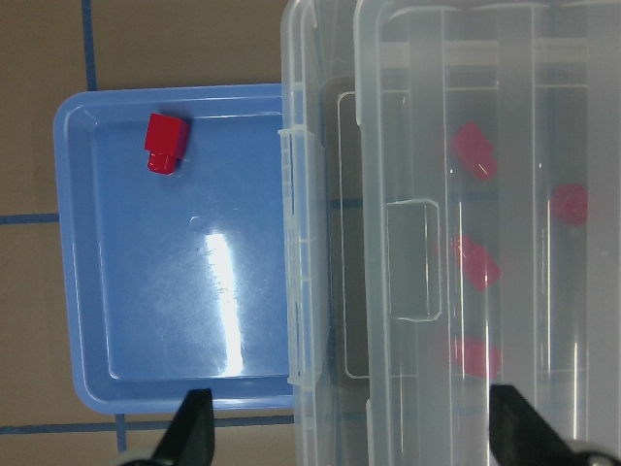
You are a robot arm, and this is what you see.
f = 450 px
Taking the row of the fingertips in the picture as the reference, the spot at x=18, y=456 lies below it.
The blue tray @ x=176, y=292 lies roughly 15 inches from the fingertips.
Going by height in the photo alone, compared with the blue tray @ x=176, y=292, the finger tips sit lower.
